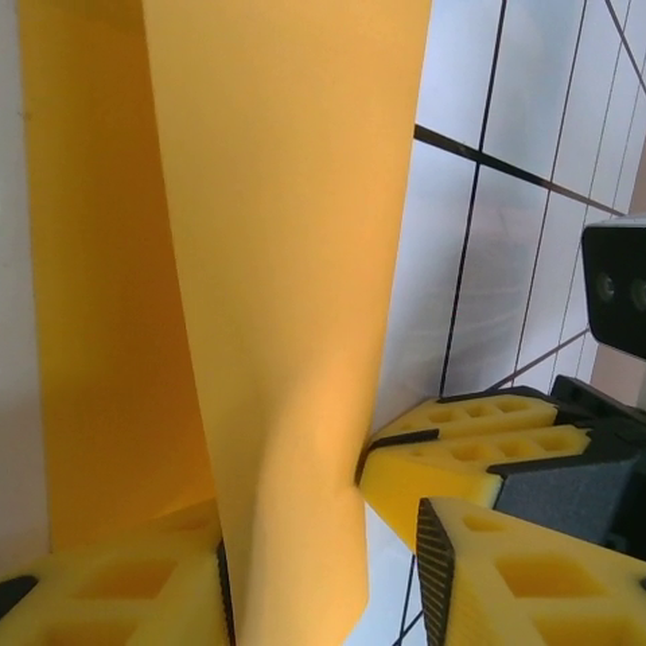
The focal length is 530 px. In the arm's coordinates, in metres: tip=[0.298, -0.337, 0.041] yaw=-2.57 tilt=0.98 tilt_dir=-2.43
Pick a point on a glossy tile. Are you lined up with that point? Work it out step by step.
Glossy tile: at (442, 175)
Where the gripper would land if lowered vertically: (252, 480)
Offset right in the image ≈ 0.097 m
Offset up in the image ≈ 0.052 m
Image right, in the arm's axes = (cos(yaw), sin(yaw)) = (cos(-2.57), sin(-2.57)) = (-0.841, -0.541)
Image up, in the arm's axes = (-sin(yaw), cos(yaw)) = (0.541, -0.841)
Move = offset right * image right + offset up * image up = 0.097 * (-0.841, -0.541) + 0.052 * (0.541, -0.841) = (-0.053, -0.096) m
Target = tip + move = (0.298, -0.337) + (-0.053, -0.096) = (0.245, -0.433) m
Distance to move = sqrt((-0.053)^2 + (-0.096)^2) = 0.110 m
Lined up (within 0.02 m)? 0.110 >= 0.02, so no
